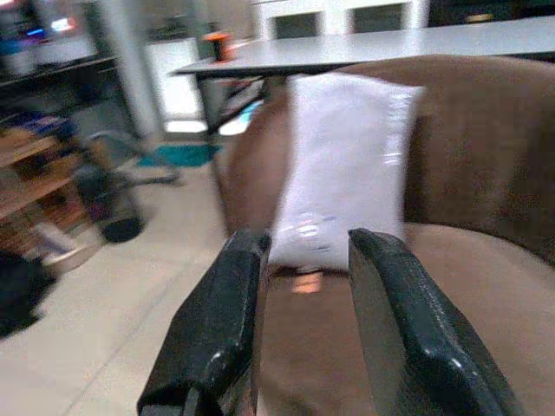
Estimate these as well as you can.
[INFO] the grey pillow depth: 26.0 inches.
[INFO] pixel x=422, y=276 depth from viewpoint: 2.8 inches.
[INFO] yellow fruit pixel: Yellow fruit not found.
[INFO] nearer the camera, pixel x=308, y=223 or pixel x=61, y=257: Pixel x=308, y=223.
